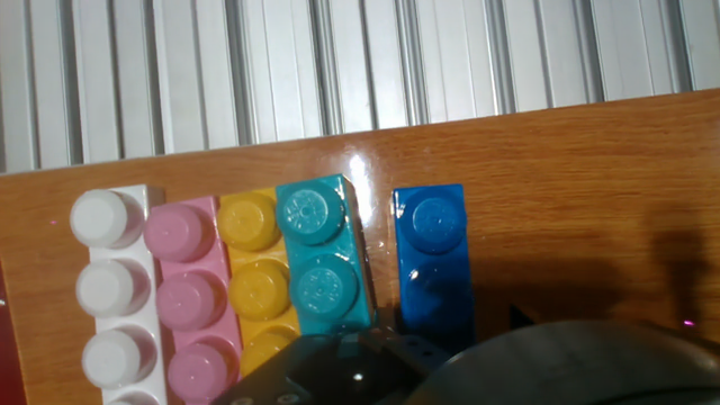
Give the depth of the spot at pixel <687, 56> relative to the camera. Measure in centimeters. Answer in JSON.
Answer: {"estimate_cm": 26.1}
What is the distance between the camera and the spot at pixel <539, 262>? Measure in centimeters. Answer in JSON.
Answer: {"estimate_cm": 25.5}
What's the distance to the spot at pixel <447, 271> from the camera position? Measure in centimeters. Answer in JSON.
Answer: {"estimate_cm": 21.2}
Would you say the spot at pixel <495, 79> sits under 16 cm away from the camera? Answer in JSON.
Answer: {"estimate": false}
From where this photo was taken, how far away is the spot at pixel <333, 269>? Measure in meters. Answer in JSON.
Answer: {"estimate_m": 0.207}
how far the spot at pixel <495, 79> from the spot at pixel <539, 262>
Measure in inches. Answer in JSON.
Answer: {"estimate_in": 3.8}
